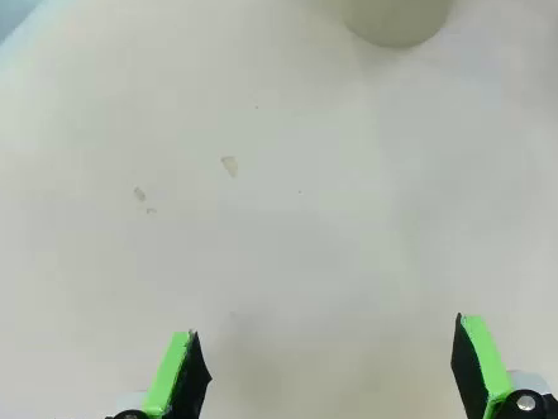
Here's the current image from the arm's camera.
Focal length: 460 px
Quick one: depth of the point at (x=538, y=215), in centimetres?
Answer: Close to 22.0 cm.
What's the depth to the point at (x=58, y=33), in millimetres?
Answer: Roughly 299 mm from the viewpoint.
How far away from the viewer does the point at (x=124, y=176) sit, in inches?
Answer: 10.8 in, roughly.
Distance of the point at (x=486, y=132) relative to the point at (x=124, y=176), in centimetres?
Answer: Straight line: 21.4 cm.
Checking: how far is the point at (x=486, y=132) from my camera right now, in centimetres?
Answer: I'd estimate 23.1 cm.
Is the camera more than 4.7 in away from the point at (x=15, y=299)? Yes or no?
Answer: yes
